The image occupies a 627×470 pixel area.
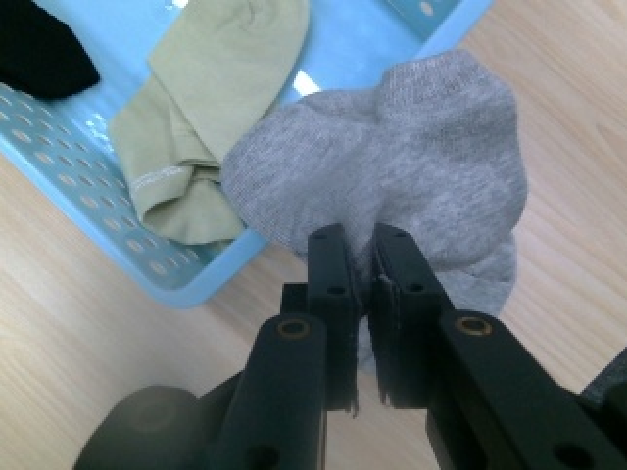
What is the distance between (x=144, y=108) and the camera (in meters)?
0.263

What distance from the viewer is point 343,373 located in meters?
0.080

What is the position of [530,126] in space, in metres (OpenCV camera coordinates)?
(0.134, -0.067, 0.260)

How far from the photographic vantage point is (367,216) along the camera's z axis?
4.31 inches

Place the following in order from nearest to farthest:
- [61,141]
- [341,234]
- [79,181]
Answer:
1. [341,234]
2. [79,181]
3. [61,141]

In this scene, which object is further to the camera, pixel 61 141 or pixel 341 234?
pixel 61 141

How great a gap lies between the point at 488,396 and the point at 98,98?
0.286 meters

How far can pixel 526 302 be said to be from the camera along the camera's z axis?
0.267 m

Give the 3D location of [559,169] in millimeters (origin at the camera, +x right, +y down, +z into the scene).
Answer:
(153, -41, 261)

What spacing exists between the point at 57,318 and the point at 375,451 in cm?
22.4

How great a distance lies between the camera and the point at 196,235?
24.0 centimetres

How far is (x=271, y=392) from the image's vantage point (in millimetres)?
57

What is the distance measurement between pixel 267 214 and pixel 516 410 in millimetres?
99

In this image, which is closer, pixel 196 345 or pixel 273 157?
pixel 273 157

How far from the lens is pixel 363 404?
0.900ft

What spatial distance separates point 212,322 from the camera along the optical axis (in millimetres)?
274

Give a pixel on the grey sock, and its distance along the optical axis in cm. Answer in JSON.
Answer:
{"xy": [394, 161], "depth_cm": 10.7}

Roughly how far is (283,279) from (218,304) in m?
0.045
